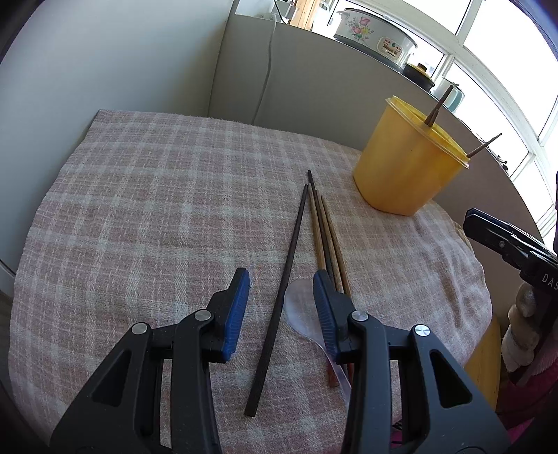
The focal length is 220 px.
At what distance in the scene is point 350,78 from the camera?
1.173 ft

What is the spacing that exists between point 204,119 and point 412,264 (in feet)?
1.182

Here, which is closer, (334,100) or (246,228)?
(246,228)

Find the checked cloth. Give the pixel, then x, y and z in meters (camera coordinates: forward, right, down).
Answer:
(157, 210), at (0.177, -0.114, -0.010)

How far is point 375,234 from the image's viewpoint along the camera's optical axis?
0.251m

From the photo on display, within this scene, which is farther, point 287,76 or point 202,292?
point 287,76

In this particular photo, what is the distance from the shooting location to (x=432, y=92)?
0.663m

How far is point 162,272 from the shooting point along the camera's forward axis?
0.146 m

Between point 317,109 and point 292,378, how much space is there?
479 millimetres

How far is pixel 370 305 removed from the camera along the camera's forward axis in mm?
185

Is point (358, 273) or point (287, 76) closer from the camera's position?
point (358, 273)

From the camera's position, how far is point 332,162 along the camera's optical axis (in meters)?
0.322

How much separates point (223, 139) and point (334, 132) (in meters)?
0.286

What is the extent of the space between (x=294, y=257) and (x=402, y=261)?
14.7 centimetres

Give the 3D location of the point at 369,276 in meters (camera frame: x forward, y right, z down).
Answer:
(0.207, 0.094, 0.058)

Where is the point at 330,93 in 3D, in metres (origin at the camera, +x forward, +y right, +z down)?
(0.396, 0.108, -0.272)

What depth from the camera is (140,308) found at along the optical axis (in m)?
0.122

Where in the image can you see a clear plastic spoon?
(300, 307)

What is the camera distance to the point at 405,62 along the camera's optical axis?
1.482 ft
